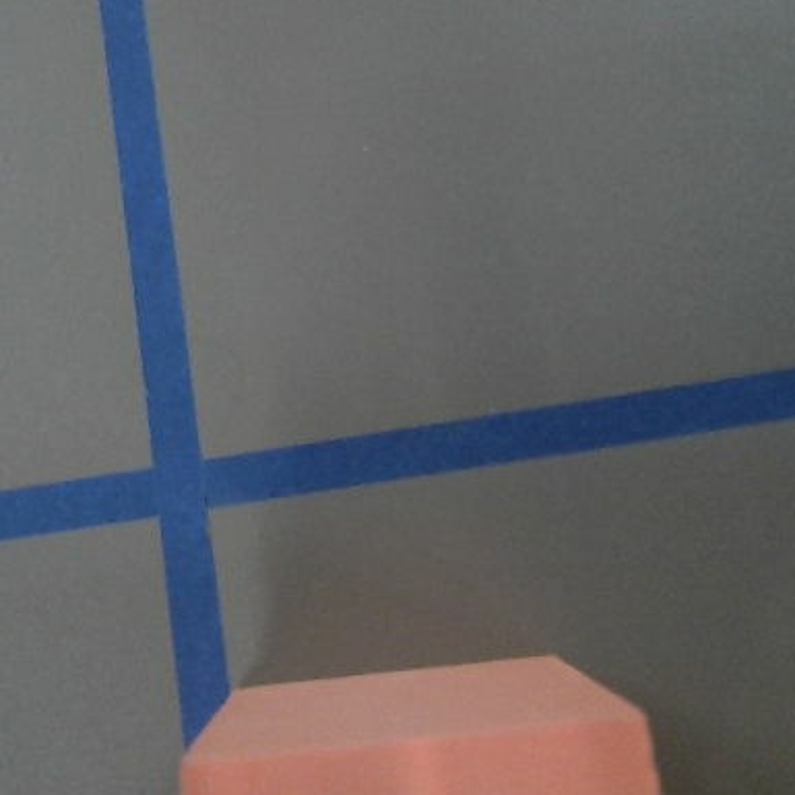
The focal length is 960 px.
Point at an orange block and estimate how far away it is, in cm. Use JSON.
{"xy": [500, 727], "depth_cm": 13.0}
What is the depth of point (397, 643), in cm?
18.9
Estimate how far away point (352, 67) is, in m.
0.21
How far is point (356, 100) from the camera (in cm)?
21.2
